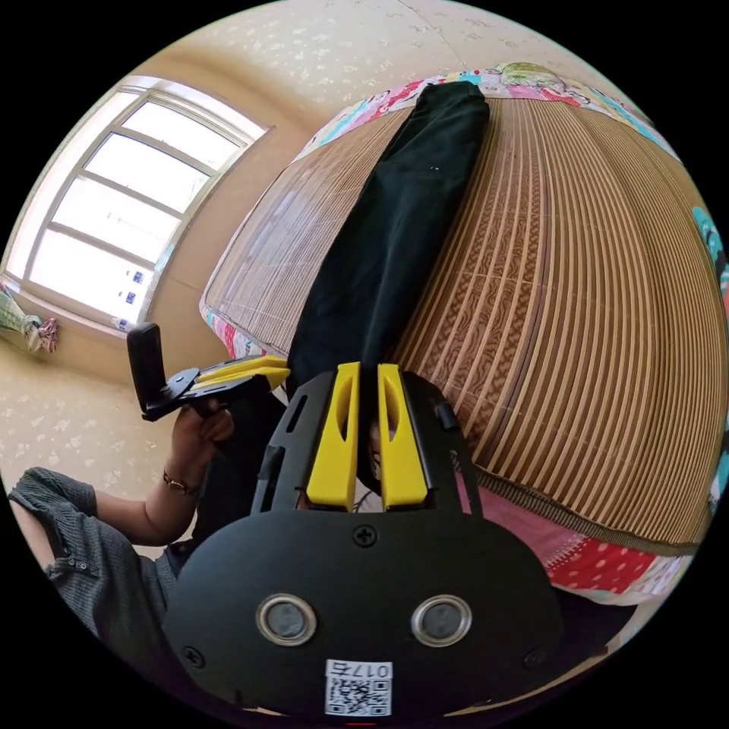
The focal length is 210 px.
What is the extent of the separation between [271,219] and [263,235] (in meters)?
0.072

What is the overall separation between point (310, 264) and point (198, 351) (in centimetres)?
149.8

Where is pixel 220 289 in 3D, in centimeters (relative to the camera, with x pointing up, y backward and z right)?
(30.0, -63.3, -52.3)

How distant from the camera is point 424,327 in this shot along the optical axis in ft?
0.552

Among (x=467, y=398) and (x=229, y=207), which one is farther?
(x=229, y=207)

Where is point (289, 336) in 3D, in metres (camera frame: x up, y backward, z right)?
(0.049, -0.268, -0.099)

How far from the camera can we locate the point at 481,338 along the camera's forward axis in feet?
0.456

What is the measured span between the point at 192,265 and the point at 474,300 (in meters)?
1.625

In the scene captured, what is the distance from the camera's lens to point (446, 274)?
168mm

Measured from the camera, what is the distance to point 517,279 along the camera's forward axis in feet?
0.426

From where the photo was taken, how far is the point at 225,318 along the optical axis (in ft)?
1.596

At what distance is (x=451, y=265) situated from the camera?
16.7 cm

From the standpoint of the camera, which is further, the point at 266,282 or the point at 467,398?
the point at 266,282

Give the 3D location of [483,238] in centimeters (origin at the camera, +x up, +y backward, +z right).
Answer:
(12.1, -15.2, 10.7)

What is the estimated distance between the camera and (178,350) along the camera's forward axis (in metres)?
1.159

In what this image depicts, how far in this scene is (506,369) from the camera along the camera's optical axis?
125 mm

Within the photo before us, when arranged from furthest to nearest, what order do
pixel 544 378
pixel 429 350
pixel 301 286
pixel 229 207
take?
pixel 229 207 → pixel 301 286 → pixel 429 350 → pixel 544 378

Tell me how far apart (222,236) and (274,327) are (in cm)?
139.2

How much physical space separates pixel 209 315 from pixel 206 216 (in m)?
0.967

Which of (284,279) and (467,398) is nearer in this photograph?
(467,398)

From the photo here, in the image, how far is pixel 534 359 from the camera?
11.3 cm

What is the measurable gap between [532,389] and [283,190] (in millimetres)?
910

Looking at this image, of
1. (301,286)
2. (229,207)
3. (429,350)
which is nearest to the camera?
(429,350)
